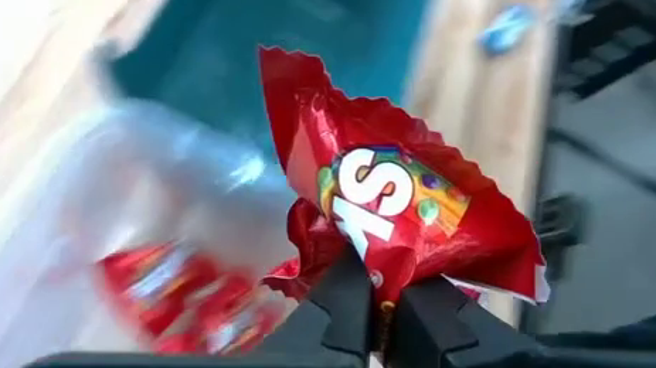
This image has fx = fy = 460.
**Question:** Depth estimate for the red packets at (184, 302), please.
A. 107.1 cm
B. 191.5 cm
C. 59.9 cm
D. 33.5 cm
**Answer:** D

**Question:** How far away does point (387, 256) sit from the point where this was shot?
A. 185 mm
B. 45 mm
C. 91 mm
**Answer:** C

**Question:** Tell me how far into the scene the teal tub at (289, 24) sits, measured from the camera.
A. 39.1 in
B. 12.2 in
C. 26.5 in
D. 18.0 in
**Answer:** D

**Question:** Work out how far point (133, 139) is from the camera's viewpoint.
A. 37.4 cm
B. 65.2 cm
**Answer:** A

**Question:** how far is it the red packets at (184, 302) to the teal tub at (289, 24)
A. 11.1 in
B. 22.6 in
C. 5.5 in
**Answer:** A

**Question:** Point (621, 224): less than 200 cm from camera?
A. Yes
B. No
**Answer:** A

